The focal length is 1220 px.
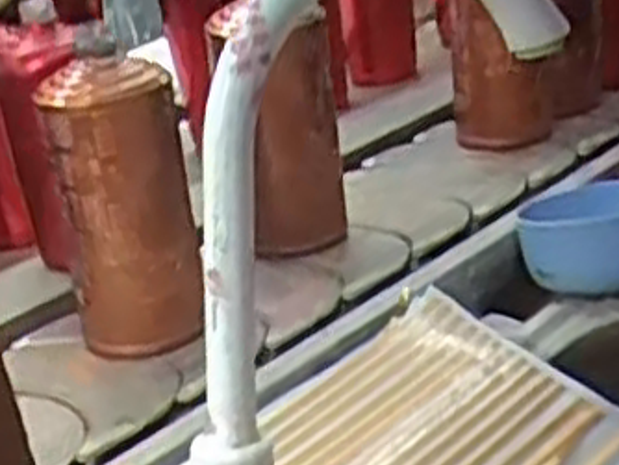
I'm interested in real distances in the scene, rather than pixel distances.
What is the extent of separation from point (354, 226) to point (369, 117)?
0.215 meters

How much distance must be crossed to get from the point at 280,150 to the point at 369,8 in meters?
0.284

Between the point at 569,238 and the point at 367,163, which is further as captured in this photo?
the point at 367,163

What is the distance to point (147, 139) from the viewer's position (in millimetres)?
647

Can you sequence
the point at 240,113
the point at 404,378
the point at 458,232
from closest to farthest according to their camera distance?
the point at 240,113 → the point at 404,378 → the point at 458,232

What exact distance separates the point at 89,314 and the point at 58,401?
6.1 centimetres

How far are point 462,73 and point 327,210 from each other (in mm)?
145

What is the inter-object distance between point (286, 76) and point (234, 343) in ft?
0.999

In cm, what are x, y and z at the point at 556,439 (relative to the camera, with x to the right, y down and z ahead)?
(13.8, 11.6, 68.4)

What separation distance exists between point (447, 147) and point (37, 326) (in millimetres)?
341

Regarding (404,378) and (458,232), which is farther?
(458,232)

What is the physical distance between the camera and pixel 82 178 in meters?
0.665

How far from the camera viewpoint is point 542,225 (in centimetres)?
74.7

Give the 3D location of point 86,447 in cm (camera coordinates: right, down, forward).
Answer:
(-11.7, 11.2, 62.5)

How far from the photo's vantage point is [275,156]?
2.660 ft

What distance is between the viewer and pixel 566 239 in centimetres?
74.0

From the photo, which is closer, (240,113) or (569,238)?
(240,113)

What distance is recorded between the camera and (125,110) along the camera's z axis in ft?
2.074

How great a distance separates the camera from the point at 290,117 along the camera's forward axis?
778mm

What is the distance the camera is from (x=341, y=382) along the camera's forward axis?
0.632 meters

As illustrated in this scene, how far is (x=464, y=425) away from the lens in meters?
0.671

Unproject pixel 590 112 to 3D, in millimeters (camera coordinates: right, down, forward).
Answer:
(209, -89, 932)

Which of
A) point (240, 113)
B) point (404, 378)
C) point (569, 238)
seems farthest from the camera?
point (569, 238)
